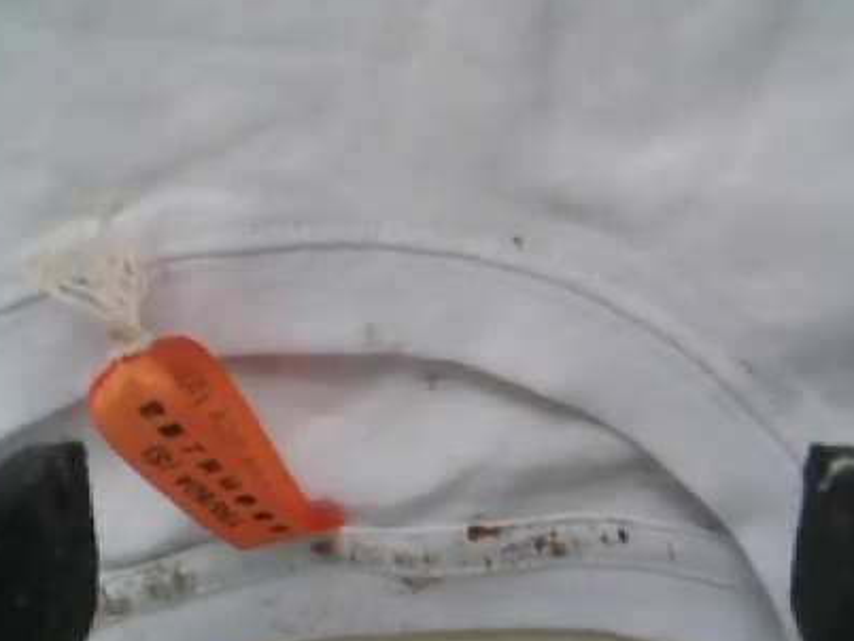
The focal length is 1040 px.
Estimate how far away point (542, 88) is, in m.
0.155
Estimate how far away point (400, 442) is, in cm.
17.4
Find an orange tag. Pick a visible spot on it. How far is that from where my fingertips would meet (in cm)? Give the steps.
Where the fingertips would meet: at (456, 520), depth ≈ 12.0 cm
Orange tag: at (171, 406), depth ≈ 15.0 cm
Ahead = object depth - fingertip depth = 15.0 - 12.0 = 3.0 cm
Right of the fingertips ≈ -4.0 cm
Down from the fingertips ≈ -0.8 cm
Distance = √(ahead² + right² + down²) = √(3.0² + (-4.0)² + (-0.8)²) = 5.1 cm
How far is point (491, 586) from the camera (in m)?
0.186
